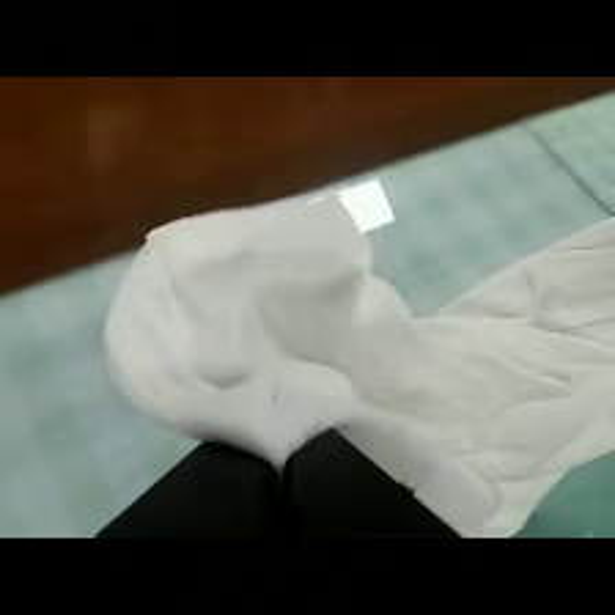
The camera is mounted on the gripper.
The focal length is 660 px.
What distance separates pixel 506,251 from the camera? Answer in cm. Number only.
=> 86.6
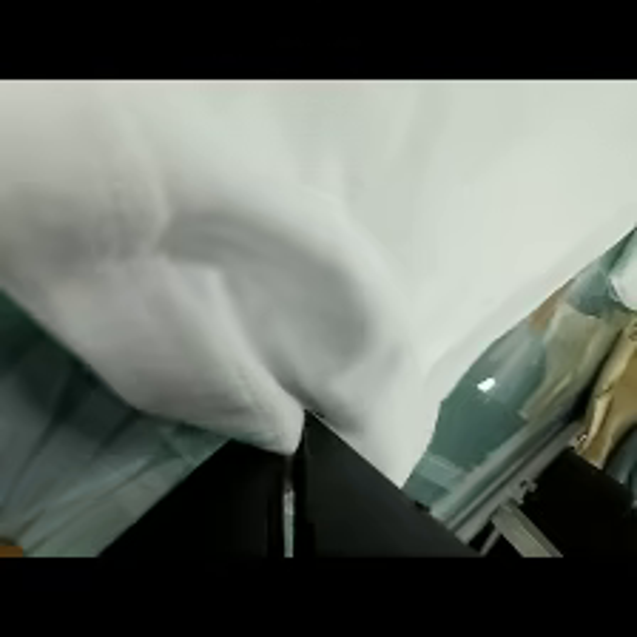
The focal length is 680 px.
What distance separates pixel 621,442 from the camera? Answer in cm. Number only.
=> 71.5
